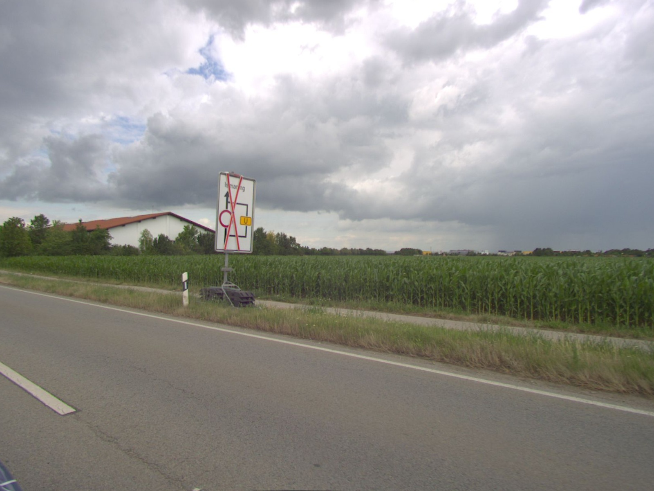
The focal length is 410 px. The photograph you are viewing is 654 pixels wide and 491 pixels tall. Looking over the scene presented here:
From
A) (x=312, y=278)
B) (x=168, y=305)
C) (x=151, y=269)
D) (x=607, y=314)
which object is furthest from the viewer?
(x=151, y=269)

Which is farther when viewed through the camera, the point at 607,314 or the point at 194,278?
the point at 194,278

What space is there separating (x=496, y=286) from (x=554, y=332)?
261cm

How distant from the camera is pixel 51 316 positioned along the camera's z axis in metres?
9.68

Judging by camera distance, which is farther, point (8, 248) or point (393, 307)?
point (8, 248)

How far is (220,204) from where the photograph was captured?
34.1 feet

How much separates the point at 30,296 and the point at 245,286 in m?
8.59

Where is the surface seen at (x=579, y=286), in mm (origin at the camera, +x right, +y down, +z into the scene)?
(6552, 1034, 11136)

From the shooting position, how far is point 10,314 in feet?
32.7

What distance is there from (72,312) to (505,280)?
12.5 metres

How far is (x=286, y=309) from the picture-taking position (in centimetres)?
1379

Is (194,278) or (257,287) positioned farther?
(194,278)

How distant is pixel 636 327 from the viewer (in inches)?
408

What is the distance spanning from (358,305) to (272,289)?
16.1 feet

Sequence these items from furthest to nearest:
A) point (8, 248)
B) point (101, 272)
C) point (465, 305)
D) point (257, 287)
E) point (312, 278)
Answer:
point (8, 248), point (101, 272), point (257, 287), point (312, 278), point (465, 305)

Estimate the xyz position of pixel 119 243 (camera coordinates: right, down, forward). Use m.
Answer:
(-38.87, -0.37, 73.76)

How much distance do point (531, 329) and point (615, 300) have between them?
2324 mm

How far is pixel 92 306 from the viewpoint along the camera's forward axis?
12239 mm

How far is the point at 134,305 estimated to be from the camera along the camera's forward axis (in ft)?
37.1

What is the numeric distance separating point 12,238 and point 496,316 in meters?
63.5

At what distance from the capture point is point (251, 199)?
36.9 feet

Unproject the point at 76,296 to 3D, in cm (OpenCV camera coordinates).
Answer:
(-893, 175, 1394)

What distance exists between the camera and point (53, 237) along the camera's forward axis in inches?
2283
